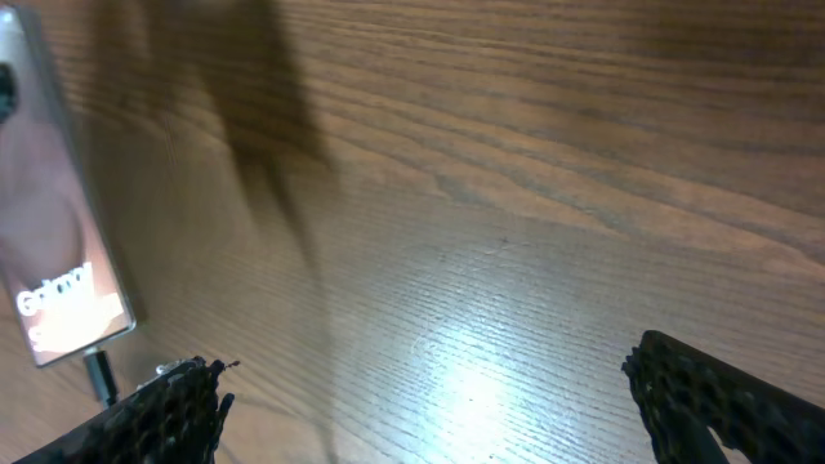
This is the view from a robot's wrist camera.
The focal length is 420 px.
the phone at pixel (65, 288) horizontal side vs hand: left
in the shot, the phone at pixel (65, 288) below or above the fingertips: above
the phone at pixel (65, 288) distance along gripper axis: 0.092 m
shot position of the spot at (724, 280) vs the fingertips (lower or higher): higher
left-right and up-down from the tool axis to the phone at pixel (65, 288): left by 0.161 m, down by 0.034 m
